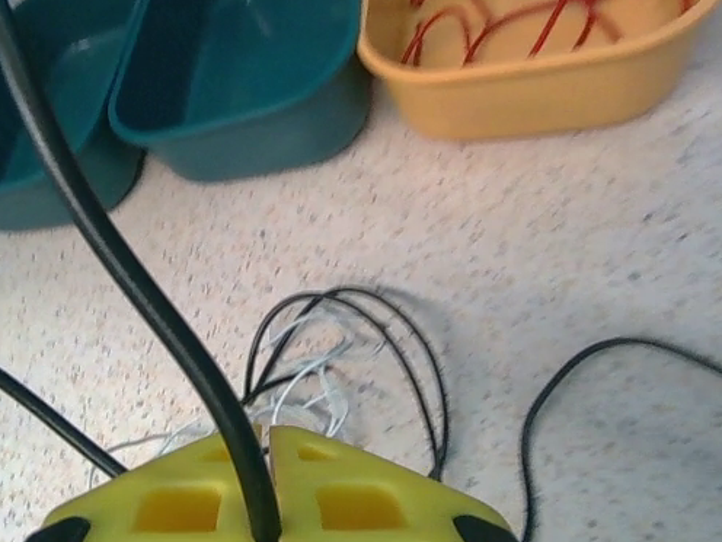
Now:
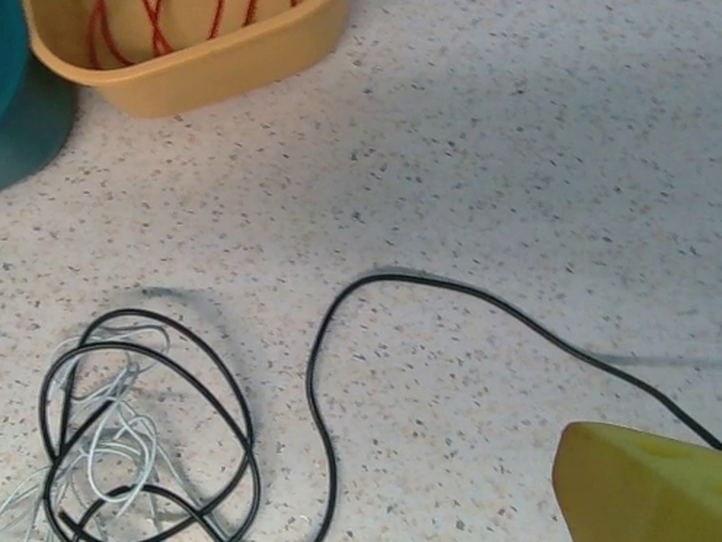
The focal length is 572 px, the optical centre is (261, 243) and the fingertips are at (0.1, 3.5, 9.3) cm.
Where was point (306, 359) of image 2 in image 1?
[530, 403]
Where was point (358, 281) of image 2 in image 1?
[616, 342]
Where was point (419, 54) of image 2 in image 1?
out of view
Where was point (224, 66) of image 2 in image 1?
[528, 94]
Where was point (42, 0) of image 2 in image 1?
[373, 23]
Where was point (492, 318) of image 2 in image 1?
out of view
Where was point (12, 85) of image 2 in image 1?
[332, 68]
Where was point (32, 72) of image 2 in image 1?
[349, 65]
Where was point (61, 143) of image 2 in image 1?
[346, 144]
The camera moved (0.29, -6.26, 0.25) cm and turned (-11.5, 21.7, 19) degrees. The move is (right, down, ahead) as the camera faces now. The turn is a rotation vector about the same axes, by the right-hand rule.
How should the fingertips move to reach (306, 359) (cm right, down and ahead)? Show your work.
In image 1: (530, 403)
Lens distortion: small
Without the rotation = (530, 403) rotated by (11.5, -21.7, -19) degrees = (310, 225)
Shift in y = 225 − 359 = -134 px
Pixels from centre = 225 − 243 = -18 px
Depth = (focal length × move down − pixels from centre × move ahead) / shift = (572 × (-6.26) − (-18) × 0.25) / (-134) = (-3580.72 − (-4.5)) / (-134) = -3576.22 / (-134) = 26.7 cm
Right of the camera = (x − centre x) × depth / focal length = (306 − 261) × 26.7 / 572 = 2.1 cm
Down from the camera = (y − centre y) × depth / focal length = (359 − 243) × 26.7 / 572 = 5.4 cm
From the fingertips = (right, down, depth) − fingertips = (2.1, 5.4, 26.7) − (0.1, 3.5, 9.3) = (2.0, 1.9, 17.4) cm
Between the fingers? no
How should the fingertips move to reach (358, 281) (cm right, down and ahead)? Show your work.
In image 1: (616, 342)
Lens distortion: small
Without the rotation = (616, 342) rotated by (11.5, -21.7, -19) degrees = (359, 150)
Shift in y = 150 − 281 = -131 px
Pixels from centre = 150 − 243 = -93 px
Depth = (focal length × move down − pixels from centre × move ahead) / shift = (572 × (-6.26) − (-93) × 0.25) / (-131) = (-3580.72 − (-23.25)) / (-131) = -3557.47 / (-131) = 27.2 cm
Right of the camera = (x − centre x) × depth / focal length = (358 − 261) × 27.2 / 572 = 4.6 cm
Down from the camera = (y − centre y) × depth / focal length = (281 − 243) × 27.2 / 572 = 1.8 cm
From the fingertips = (right, down, depth) − fingertips = (4.6, 1.8, 27.2) − (0.1, 3.5, 9.3) = (4.5, -1.7, 17.9) cm
Between the fingers? no
